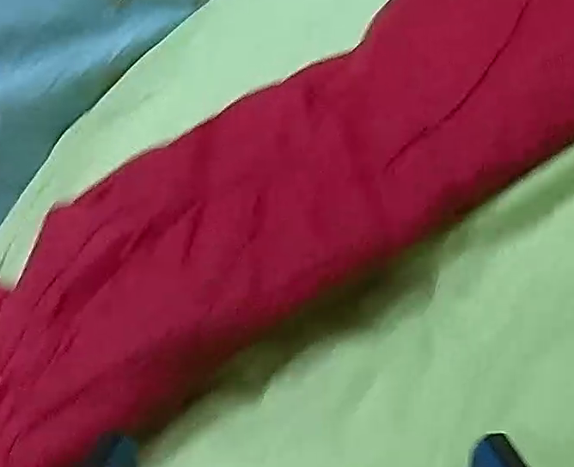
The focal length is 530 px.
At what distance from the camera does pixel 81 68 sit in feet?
1.532

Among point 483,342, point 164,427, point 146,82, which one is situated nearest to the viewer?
point 483,342

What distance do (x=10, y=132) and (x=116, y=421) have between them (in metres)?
0.409

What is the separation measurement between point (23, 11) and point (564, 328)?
52.9 centimetres

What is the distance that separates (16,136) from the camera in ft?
1.600

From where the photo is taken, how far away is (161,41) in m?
0.433

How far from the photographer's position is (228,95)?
292 millimetres

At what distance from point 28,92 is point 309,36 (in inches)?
13.43

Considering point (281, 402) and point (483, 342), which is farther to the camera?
point (281, 402)

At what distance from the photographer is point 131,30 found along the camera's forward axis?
1.538 feet

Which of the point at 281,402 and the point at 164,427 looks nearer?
the point at 281,402

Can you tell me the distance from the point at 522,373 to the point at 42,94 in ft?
1.644

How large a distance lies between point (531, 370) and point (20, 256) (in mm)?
412

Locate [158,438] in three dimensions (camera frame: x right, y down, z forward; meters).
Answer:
(-0.051, 0.079, 0.191)

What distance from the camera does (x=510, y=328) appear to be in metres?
0.128

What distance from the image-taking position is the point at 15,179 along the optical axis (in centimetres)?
50.7

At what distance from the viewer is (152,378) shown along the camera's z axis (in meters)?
0.181

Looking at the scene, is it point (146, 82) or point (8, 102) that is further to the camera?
point (8, 102)

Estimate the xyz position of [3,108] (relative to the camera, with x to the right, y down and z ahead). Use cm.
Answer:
(-28.4, -13.3, 47.1)

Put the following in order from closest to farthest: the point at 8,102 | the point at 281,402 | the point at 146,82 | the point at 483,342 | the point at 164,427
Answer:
the point at 483,342
the point at 281,402
the point at 164,427
the point at 146,82
the point at 8,102

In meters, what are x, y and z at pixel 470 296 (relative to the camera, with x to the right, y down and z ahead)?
(0.051, 0.017, 0.140)

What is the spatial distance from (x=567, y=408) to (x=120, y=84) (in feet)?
1.378

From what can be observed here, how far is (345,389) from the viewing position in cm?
14.9
